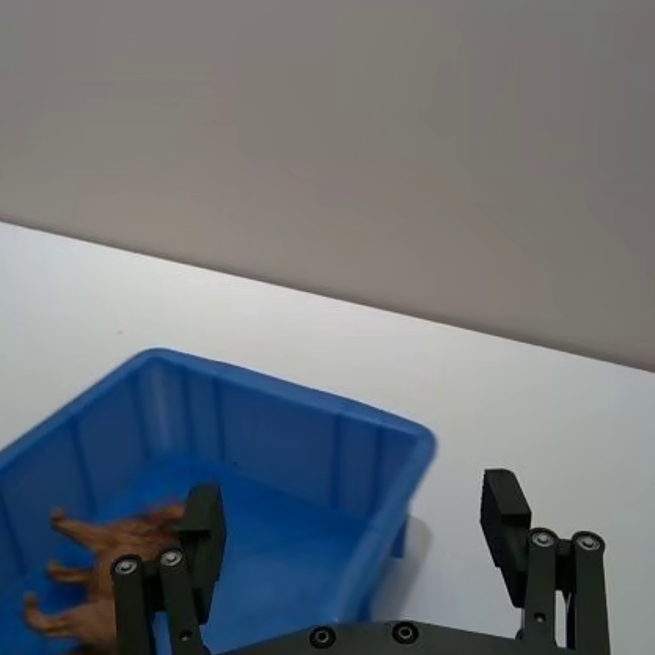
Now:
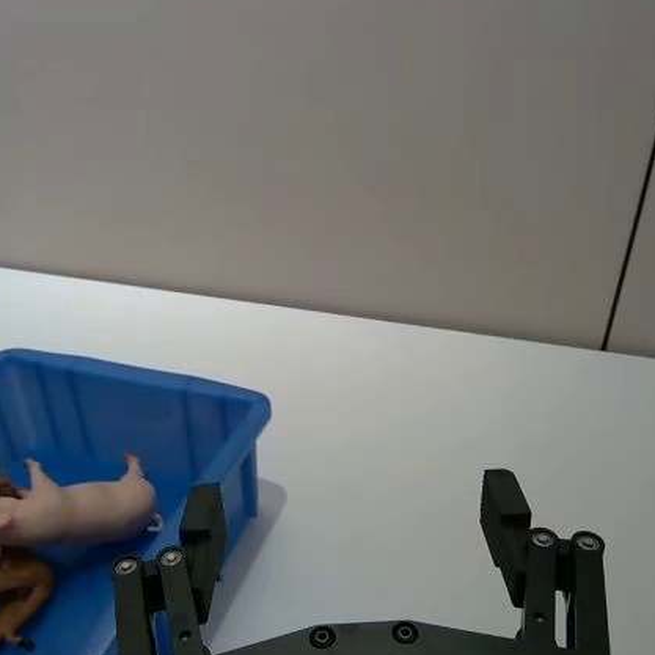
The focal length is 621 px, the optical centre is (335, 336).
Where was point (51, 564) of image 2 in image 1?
hidden
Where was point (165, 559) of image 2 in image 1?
on the gripper
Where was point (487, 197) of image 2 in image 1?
out of view
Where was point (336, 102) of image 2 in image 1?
[506, 105]
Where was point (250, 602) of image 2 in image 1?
out of view
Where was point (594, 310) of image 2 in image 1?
out of view
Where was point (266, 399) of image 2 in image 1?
[431, 436]
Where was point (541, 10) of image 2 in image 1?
out of view
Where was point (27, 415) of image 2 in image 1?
[166, 418]
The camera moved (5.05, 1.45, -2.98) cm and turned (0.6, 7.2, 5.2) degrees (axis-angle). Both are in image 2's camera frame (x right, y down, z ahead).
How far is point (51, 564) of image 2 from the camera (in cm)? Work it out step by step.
Same point in image 1: hidden, so can't triangulate
Depth by eye ≈ 31.9 cm
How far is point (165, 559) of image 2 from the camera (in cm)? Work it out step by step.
Same point in image 1: it moves with the camera, so can't triangulate
Depth by eye ≈ 14.2 cm
